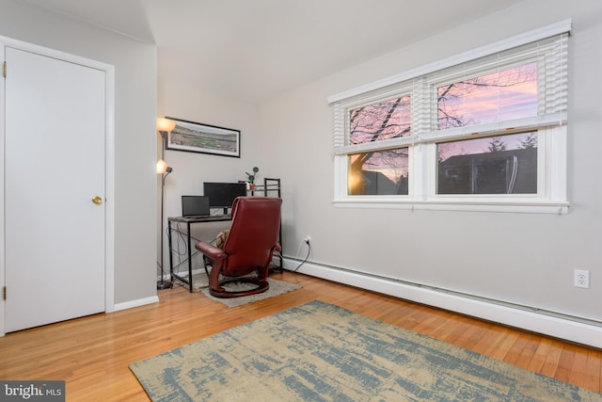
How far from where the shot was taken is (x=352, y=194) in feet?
11.2

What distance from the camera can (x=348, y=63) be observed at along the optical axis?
3.18 metres

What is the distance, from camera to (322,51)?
2902mm

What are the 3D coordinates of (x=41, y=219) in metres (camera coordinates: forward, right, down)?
(2.21, -1.97, 0.14)

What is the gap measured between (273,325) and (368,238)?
1424 mm

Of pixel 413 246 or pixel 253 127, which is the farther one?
pixel 253 127

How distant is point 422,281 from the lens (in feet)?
8.91

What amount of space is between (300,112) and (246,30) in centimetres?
144

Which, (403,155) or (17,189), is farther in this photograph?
(403,155)

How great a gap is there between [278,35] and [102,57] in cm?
152

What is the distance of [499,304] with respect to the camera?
7.45ft

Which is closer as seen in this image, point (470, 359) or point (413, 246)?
point (470, 359)

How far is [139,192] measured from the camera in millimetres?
2668

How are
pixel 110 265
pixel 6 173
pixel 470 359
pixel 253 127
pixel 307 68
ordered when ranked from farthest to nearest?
pixel 253 127 → pixel 307 68 → pixel 110 265 → pixel 6 173 → pixel 470 359

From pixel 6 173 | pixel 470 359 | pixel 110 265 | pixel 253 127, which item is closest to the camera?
pixel 470 359

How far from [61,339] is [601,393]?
3.22 metres

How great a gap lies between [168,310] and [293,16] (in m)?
2.68

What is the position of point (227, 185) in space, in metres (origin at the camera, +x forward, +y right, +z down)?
(3.88, -0.98, -0.20)

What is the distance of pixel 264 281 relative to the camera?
3.10 meters

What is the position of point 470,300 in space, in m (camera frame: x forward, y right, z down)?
(2.39, 1.39, 0.82)

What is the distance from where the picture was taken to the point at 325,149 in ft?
11.7

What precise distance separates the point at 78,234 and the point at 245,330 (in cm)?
158

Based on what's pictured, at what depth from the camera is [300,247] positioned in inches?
154
